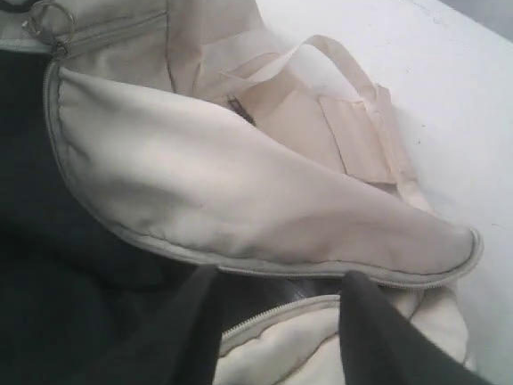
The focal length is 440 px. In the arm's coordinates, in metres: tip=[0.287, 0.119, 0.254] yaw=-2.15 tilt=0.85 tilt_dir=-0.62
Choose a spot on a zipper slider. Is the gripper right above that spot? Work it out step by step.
Zipper slider: pixel (38, 32)
Where the gripper would land: (258, 376)
Error right in the image ≈ -0.178 m
Error up in the image ≈ 0.228 m
Image right, in the arm's axes = (cos(yaw), sin(yaw)) = (cos(-2.15), sin(-2.15)) = (-0.547, -0.837)
Image up, in the arm's axes = (-sin(yaw), cos(yaw)) = (0.837, -0.547)
Move = error right × image right + error up × image up = -0.178 × (-0.547, -0.837) + 0.228 × (0.837, -0.547) = (0.288, 0.024) m
New position = tip + move = (0.287, 0.119) + (0.288, 0.024) = (0.575, 0.143) m
Distance to move = √(0.288² + 0.024²) = 0.289 m
Lined up (within 0.02 m)? 0.289 ≥ 0.02, so no
